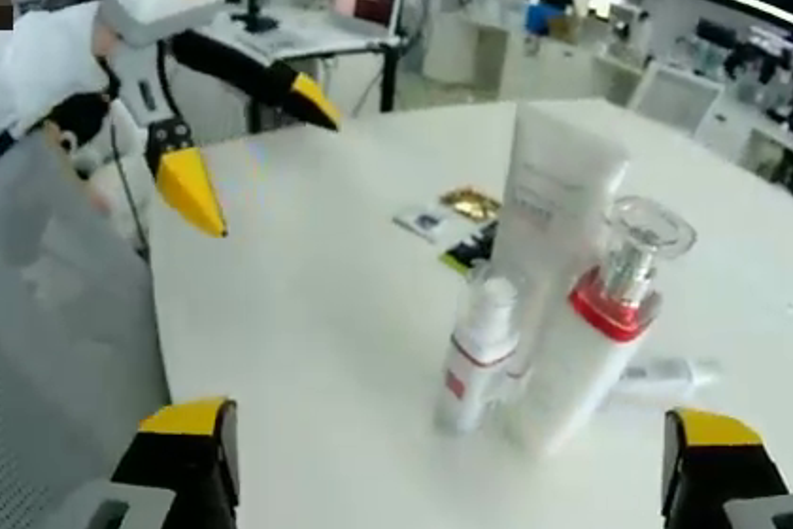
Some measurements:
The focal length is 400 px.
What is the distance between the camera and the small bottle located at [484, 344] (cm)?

18.3 cm

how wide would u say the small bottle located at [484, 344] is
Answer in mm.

29 mm

